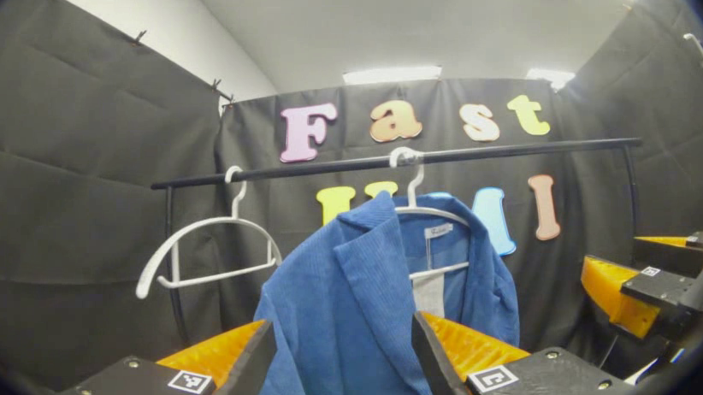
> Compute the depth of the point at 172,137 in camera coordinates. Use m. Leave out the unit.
0.98
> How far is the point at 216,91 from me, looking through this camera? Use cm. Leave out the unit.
130
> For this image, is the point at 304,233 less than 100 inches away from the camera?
Yes.
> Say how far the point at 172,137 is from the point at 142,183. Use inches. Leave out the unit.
12
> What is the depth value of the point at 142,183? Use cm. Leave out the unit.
81
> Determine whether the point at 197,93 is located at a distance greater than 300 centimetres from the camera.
No.
